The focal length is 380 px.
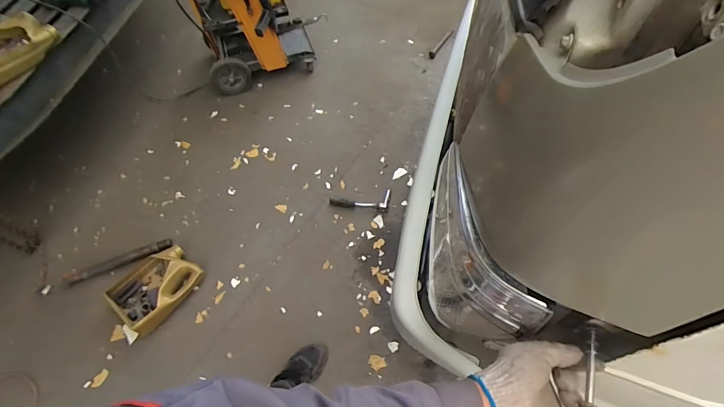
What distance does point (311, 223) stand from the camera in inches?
61.60

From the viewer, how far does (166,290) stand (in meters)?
1.34

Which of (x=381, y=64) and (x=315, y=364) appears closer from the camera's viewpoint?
(x=315, y=364)

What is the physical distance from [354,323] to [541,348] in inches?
39.28

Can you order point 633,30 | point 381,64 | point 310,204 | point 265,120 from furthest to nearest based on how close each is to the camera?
1. point 381,64
2. point 265,120
3. point 310,204
4. point 633,30

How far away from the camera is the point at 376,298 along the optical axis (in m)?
1.40

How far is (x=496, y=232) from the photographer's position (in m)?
0.43

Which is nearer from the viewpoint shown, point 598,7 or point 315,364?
point 598,7

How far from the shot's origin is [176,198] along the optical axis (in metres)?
1.64

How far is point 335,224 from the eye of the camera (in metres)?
1.56

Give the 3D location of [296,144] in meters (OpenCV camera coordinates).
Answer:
(-0.307, -0.277, 1.773)

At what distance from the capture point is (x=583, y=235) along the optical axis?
1.254 feet

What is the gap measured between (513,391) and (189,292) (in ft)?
4.14

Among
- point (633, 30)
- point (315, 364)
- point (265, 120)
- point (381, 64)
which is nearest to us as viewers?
point (633, 30)

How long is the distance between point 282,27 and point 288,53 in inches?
6.17

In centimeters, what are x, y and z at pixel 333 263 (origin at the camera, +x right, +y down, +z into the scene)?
(-10.9, 23.4, 147.7)

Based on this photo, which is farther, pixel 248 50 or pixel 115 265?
pixel 248 50

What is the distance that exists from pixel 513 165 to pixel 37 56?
5.818 ft

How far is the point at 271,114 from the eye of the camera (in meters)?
1.90

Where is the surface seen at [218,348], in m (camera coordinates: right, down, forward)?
(-0.498, 0.502, 1.317)

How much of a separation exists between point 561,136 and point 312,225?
1268 millimetres

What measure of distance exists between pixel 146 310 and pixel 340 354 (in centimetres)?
73.9

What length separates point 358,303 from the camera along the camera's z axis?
1389 mm
